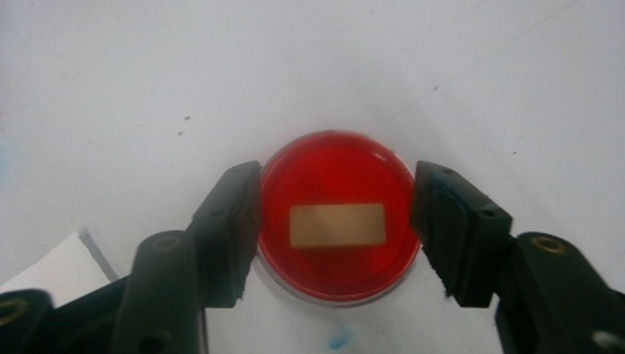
Input: What is the real-world size of the tan rectangular label at its longest? Report lengths in mm. Answer in JSON.
Output: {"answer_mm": 36}
Input: Judging by the image, how wide do you think the tan rectangular label is? Report lengths in mm. Answer in JSON.
Output: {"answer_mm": 16}
Input: Check which of the tan rectangular label and the red case is farther from the camera. Answer in JSON.
Output: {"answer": "red case"}
